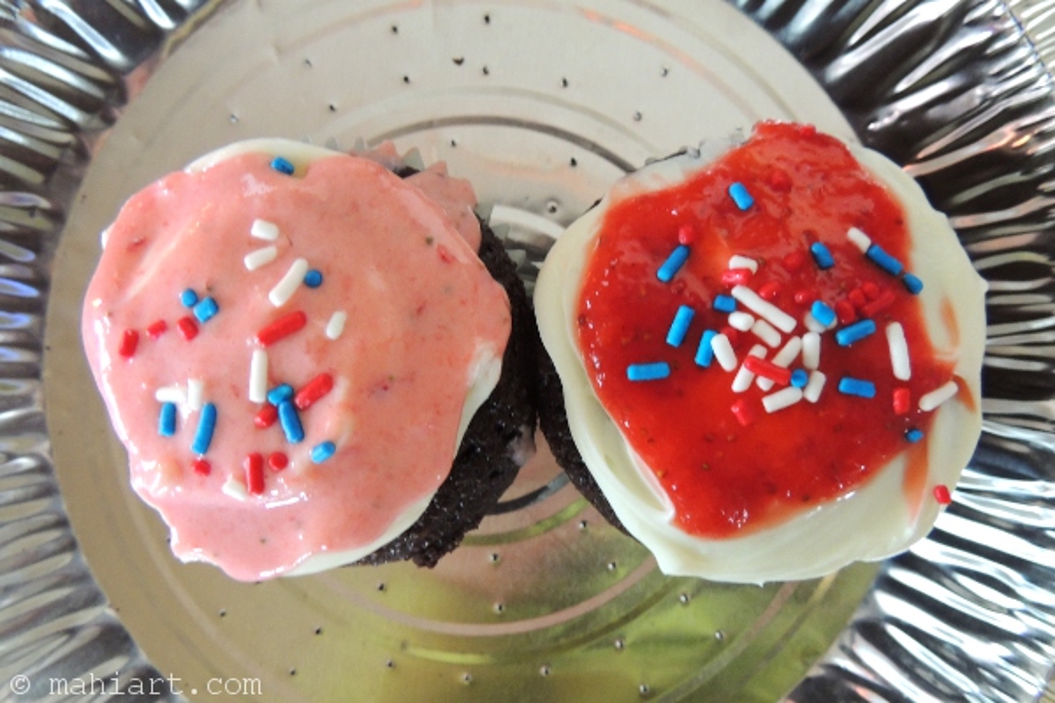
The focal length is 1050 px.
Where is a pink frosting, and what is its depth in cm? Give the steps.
Location: (368, 361)
Edges: (178, 554), (389, 174)
Size in pixels = √((389 − 178)² + (554 − 174)²) = 435 px
True size ≈ 5.8 cm
Distance = focal length × true size ÷ size in pixels = 1050 × 5.8 ÷ 435 = 14.0 cm
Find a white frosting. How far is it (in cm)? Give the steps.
Location: (820, 524)
Edges: (567, 398), (978, 419)
Size in pixels = √((978 − 567)² + (419 − 398)²) = 412 px
True size ≈ 5.8 cm
Distance = focal length × true size ÷ size in pixels = 1050 × 5.8 ÷ 412 = 14.8 cm
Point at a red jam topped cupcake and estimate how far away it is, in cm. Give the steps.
Location: (772, 352)
Edges: (716, 159), (832, 566)
Size in pixels = √((832 − 716)² + (566 − 159)²) = 423 px
True size ≈ 5.8 cm
Distance = focal length × true size ÷ size in pixels = 1050 × 5.8 ÷ 423 = 14.4 cm
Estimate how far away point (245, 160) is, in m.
0.145
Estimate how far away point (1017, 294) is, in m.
0.177
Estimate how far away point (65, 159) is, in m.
0.186
